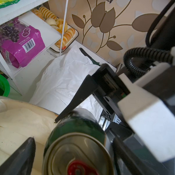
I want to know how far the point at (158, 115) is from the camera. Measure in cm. 5.5cm or so.
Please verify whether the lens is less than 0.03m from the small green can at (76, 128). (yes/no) No.
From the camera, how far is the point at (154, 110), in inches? It's about 2.2in away.
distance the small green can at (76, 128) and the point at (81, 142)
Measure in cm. Approximately 1.0cm.
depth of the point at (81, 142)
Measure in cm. Estimated at 7.6cm.
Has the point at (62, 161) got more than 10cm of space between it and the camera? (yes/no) No.
